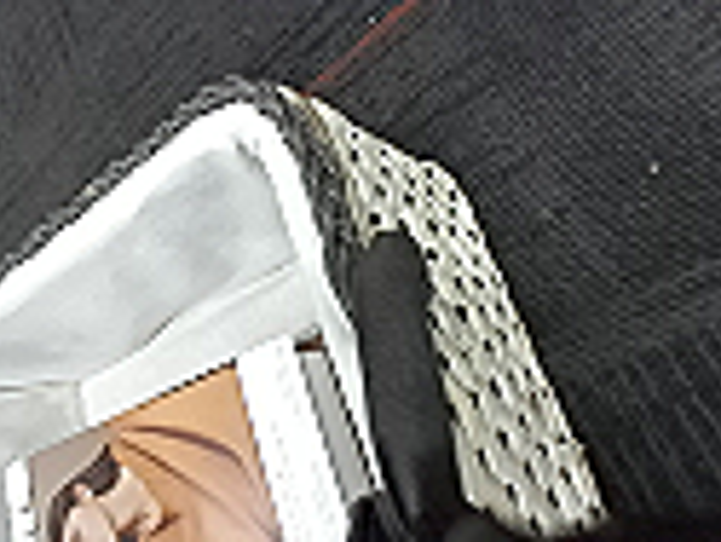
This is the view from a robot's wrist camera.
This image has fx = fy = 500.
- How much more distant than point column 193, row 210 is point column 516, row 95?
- Around 8 centimetres
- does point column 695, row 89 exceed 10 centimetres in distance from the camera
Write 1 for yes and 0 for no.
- 1
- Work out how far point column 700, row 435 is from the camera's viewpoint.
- Around 24 centimetres
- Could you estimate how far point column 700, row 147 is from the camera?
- Around 25 centimetres
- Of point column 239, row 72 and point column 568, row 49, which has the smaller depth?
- Point column 568, row 49
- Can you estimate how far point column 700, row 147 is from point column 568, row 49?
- Around 8 centimetres
